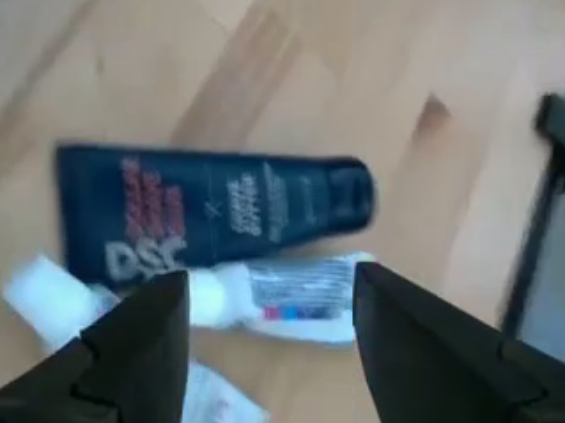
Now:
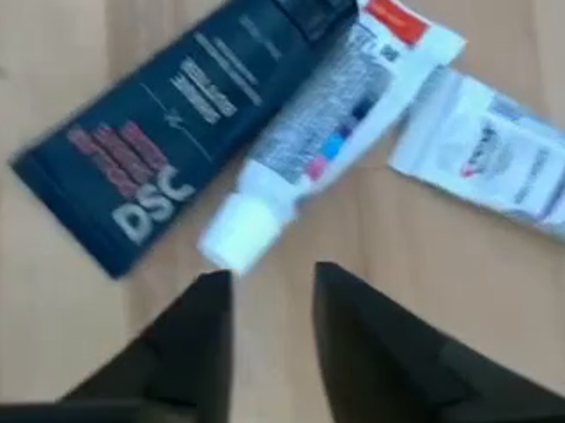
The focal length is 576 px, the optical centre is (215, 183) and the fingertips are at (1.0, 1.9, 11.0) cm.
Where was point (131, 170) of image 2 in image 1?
[149, 220]
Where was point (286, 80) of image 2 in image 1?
[299, 235]
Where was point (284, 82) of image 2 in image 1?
[297, 235]
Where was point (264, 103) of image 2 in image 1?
[276, 241]
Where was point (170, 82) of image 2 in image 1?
[226, 180]
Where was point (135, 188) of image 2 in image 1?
[141, 236]
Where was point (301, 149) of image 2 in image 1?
[272, 293]
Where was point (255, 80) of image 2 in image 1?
[284, 224]
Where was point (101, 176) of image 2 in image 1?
[122, 207]
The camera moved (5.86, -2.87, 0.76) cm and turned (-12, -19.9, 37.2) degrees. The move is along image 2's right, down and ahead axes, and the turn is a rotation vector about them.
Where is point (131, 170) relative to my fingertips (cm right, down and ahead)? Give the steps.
Match in image 1: (149, 220)
Lens distortion: small
Without the rotation = (149, 220) rotated by (12, 19.9, -37.2) degrees = (336, 74)
Disparity in x = 336 - 131 = 205 px
Pixels from centre = 336 - 215 = 121 px
Depth = (focal length · move right - pixels from centre · move ahead) / disparity = (576 · 5.86 - 121 · 0.76) / 205 = (3375.36 - 91.96) / 205 = 3283.4 / 205 = 16.0 cm
Right of the camera = (x - centre x) · depth / focal length = (131 - 215) · 16.0 / 576 = -2.3 cm
Down from the camera = (y - centre y) · depth / focal length = (170 - 183) · 16.0 / 576 = -0.4 cm
Offset = (right, down, depth) - fingertips = (-2.3, -0.4, 16.0) - (1.0, 1.9, 11.0) = (-3.3, -2.3, 5.0) cm
Between the fingers? no
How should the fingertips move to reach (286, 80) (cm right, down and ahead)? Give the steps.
Match in image 1: (299, 235)
Lens distortion: small
Without the rotation = (299, 235) rotated by (12, 19.9, -37.2) degrees = (488, -20)
Disparity in x = 488 - 286 = 202 px
Pixels from centre = 488 - 215 = 273 px
Depth = (focal length · move right - pixels from centre · move ahead) / disparity = (576 · 5.86 - 273 · 0.76) / 202 = (3375.36 - 207.48) / 202 = 3167.88 / 202 = 15.7 cm
Right of the camera = (x - centre x) · depth / focal length = (286 - 215) · 15.7 / 576 = 1.9 cm
Down from the camera = (y - centre y) · depth / focal length = (80 - 183) · 15.7 / 576 = -2.8 cm
Offset = (right, down, depth) - fingertips = (1.9, -2.8, 15.7) - (1.0, 1.9, 11.0) = (0.9, -4.7, 4.7) cm
Between the fingers? no
